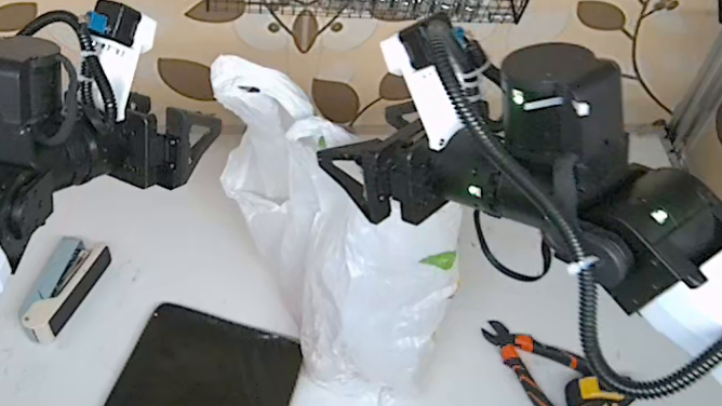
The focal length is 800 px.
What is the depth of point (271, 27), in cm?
112.5
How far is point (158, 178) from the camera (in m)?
0.679
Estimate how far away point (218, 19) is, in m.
1.124
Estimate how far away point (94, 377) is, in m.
0.954
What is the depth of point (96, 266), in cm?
104.0
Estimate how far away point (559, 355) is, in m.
0.965
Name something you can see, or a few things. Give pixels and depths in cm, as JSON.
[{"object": "black square tray", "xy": [209, 396], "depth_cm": 93.2}]
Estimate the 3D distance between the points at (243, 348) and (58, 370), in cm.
23.1
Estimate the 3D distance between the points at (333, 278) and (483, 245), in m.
0.219
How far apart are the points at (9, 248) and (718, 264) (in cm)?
44.1
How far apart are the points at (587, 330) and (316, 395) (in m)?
0.522
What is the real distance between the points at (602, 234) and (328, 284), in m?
0.377
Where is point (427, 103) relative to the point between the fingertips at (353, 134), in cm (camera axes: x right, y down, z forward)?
4.8, -1.8, -6.5
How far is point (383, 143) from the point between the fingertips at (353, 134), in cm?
10.1
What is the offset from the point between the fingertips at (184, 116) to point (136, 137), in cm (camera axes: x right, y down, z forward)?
-3.0, 2.9, -9.8
